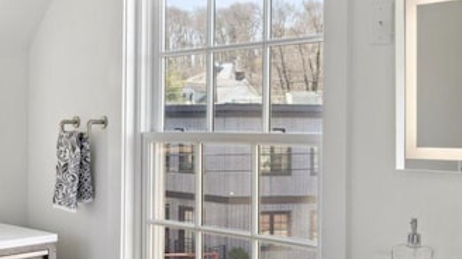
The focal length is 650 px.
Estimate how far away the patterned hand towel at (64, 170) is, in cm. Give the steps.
Edge pixels: (69, 129), (65, 210)
Real size ≈ 35.1 cm
Apparent size = √((69 − 65)² + (210 − 129)²) = 81 px
Depth = focal length × real size ÷ apparent size = 650 × 35.1 ÷ 81 = 281.7 cm
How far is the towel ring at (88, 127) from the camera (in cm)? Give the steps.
Edge pixels: (58, 125), (109, 124)
Real size ≈ 22.6 cm
Apparent size = √((109 − 58)² + (125 − 124)²) = 51 px
Depth = focal length × real size ÷ apparent size = 650 × 22.6 ÷ 51 = 288.0 cm
